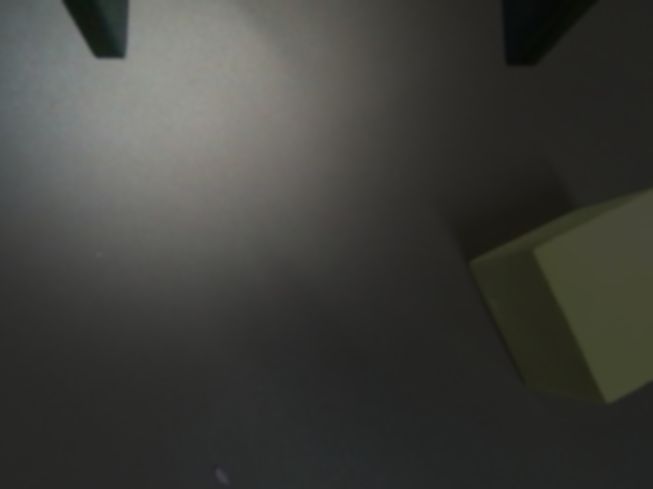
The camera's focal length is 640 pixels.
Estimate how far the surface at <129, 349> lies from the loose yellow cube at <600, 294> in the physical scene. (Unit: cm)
18.6 centimetres
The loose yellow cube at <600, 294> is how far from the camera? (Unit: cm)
24.3 centimetres
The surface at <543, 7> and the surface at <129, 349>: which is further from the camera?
the surface at <129, 349>
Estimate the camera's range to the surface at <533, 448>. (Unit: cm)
29.2 centimetres
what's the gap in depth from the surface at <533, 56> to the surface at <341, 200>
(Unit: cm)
14.1 centimetres
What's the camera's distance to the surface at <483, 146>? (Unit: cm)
30.5 centimetres
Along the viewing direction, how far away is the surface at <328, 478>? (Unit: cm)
27.2 centimetres
